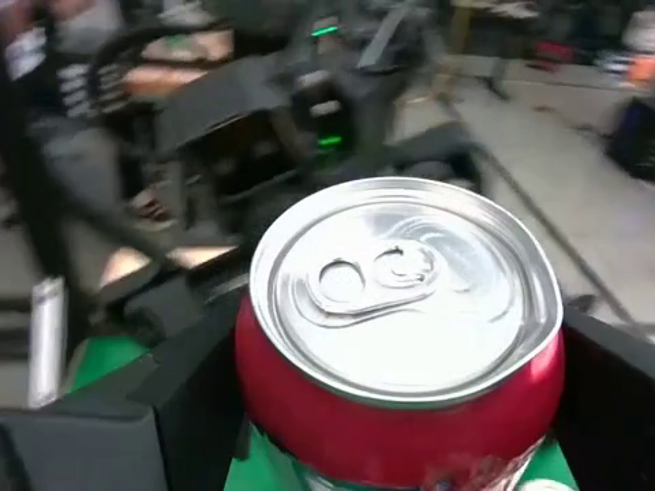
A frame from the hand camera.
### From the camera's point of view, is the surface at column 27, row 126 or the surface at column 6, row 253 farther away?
surface at column 6, row 253

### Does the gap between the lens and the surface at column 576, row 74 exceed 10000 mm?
No.

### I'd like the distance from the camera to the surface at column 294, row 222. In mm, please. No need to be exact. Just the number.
86

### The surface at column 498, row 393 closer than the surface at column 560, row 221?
Yes.

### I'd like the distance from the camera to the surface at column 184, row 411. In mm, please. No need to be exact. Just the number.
68

